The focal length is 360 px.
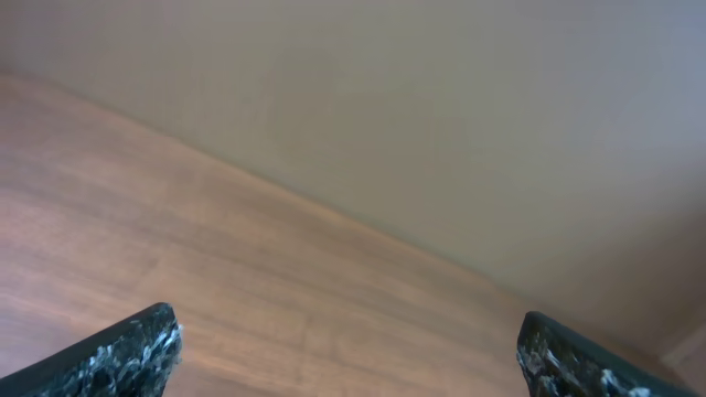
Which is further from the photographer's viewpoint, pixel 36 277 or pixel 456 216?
pixel 456 216

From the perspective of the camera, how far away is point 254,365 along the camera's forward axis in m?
0.307

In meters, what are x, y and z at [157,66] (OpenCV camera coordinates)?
(-0.302, -0.204, 0.547)

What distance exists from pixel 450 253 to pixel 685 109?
1.571 feet

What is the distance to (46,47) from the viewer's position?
527mm

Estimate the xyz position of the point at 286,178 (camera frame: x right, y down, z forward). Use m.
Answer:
(-0.119, -0.038, 0.634)

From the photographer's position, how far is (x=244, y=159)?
24.24 inches

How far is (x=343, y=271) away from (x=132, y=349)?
1.430 ft

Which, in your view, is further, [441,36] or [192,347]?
[441,36]

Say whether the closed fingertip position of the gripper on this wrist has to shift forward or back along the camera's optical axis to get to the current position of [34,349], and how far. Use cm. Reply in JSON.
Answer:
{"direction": "forward", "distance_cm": 14.0}

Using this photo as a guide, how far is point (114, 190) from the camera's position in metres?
0.408

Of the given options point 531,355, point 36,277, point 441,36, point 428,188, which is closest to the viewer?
point 531,355

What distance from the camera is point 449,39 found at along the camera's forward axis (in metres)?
0.552

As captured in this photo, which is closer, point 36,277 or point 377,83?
point 36,277

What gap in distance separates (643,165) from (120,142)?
884 millimetres

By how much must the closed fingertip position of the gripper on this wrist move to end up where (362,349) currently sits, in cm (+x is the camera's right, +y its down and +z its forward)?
(1.1, 13.0, 29.5)

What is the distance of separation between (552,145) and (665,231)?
0.341 m

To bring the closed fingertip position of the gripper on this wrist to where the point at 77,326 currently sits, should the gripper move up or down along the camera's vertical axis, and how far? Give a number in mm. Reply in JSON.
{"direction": "down", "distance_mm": 60}

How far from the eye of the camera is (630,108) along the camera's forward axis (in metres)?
0.614

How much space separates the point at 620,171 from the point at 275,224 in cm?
63.6

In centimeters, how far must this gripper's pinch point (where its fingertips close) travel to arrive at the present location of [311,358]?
28.0

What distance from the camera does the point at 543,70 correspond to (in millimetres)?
579

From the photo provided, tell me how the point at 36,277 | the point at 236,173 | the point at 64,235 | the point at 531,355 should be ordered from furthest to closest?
the point at 236,173, the point at 64,235, the point at 36,277, the point at 531,355

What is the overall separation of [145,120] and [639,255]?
3.248ft

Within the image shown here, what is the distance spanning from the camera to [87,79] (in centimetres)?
54.8

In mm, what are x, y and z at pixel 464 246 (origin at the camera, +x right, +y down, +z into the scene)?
(222, 94, 714)

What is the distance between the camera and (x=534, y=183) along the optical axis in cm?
66.5
